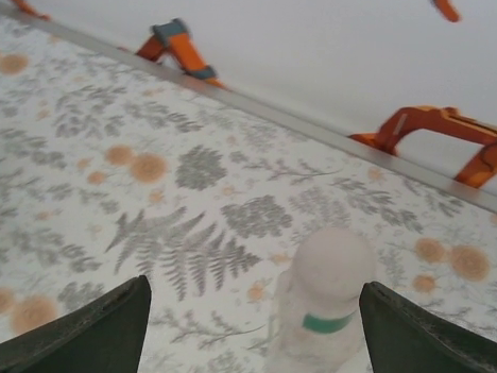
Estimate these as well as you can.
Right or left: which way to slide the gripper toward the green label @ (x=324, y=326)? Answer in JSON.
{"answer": "right"}
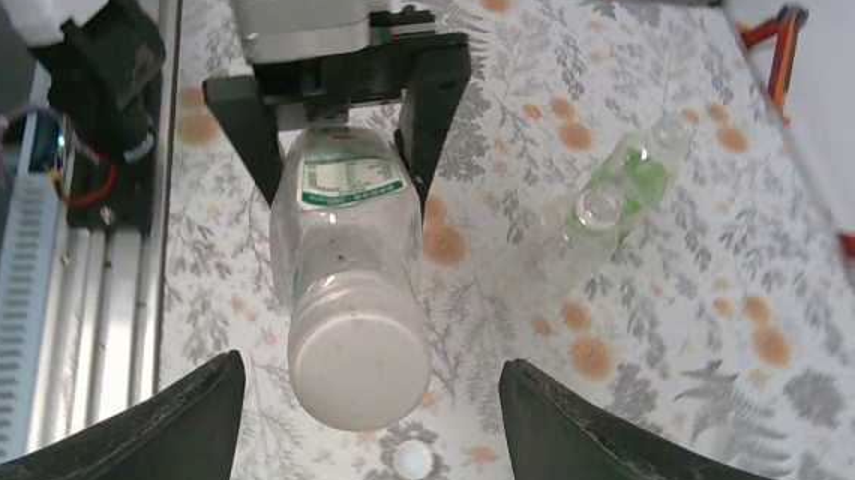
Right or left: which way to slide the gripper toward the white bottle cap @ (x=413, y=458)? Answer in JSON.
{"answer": "right"}
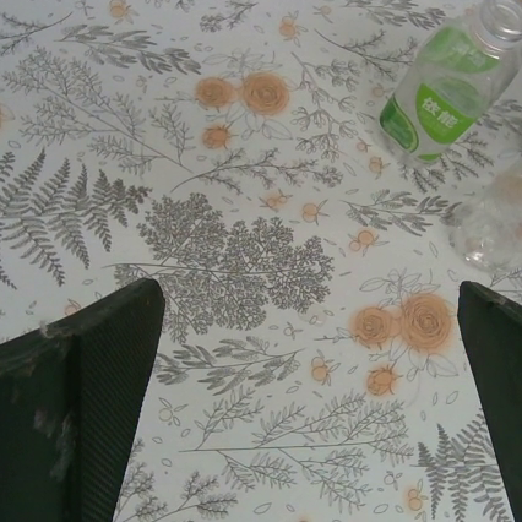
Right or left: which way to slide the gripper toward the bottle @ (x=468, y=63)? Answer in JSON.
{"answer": "right"}
